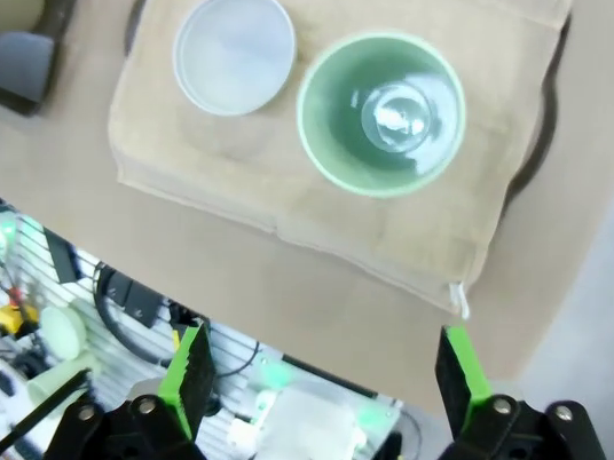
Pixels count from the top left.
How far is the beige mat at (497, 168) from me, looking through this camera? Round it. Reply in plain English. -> Depth: 34cm.
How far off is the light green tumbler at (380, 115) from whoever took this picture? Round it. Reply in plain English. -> About 35cm from the camera.
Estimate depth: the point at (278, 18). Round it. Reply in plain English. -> The camera is 33cm from the point at (278, 18).
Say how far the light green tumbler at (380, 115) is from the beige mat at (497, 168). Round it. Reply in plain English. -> Just about 11cm.
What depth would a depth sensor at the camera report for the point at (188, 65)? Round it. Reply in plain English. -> Looks like 35cm.
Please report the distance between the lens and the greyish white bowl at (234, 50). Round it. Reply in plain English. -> It's about 36cm away.
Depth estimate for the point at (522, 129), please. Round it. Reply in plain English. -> 32cm, roughly.
